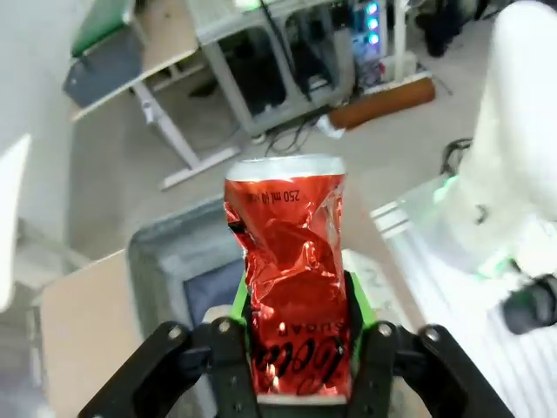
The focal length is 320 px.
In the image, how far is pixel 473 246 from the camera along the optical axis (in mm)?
397

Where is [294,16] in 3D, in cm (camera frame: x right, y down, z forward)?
(7.5, -92.0, 128.1)

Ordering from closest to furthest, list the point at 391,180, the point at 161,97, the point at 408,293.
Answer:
the point at 408,293, the point at 391,180, the point at 161,97

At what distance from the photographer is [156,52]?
1.027 metres

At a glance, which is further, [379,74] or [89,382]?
[379,74]

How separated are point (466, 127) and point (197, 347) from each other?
71.32 inches

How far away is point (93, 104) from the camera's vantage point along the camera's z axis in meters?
0.947

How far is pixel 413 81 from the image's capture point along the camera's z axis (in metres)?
1.656

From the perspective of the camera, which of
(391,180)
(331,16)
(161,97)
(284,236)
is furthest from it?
(161,97)

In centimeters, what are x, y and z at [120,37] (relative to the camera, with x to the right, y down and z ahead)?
(-55.4, -61.6, 89.0)

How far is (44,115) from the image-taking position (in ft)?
5.563

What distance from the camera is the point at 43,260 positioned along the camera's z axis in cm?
131.5

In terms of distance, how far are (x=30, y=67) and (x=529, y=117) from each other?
8.391 feet

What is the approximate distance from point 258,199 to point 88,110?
44.88 inches

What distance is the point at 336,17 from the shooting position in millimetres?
1197

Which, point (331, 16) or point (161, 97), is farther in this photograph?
point (161, 97)

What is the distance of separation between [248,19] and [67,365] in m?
1.203

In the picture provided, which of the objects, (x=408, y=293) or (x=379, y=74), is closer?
(x=408, y=293)

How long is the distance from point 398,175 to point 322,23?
804 mm

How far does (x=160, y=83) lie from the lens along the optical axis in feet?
6.861

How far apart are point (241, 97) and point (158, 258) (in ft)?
3.775

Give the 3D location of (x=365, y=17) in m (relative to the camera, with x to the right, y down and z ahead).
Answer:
(0.516, -1.153, 1.565)

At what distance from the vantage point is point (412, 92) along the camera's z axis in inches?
61.57
